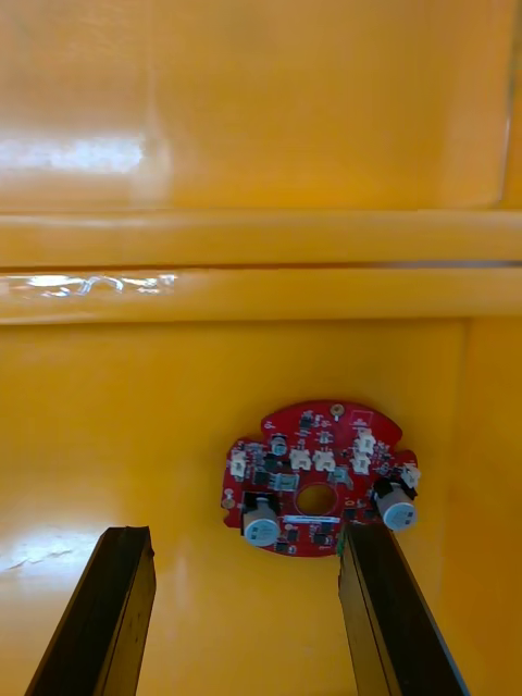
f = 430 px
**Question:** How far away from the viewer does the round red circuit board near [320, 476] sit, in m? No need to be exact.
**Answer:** 0.20 meters.

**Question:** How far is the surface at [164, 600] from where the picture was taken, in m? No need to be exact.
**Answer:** 0.22 meters.

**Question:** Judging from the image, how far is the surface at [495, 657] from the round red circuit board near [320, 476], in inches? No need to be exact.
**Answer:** 4 inches.

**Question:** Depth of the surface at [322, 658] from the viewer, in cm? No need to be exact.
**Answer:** 23 centimeters.

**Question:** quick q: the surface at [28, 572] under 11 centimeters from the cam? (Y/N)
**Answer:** N.

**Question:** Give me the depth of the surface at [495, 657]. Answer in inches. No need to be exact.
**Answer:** 8 inches.

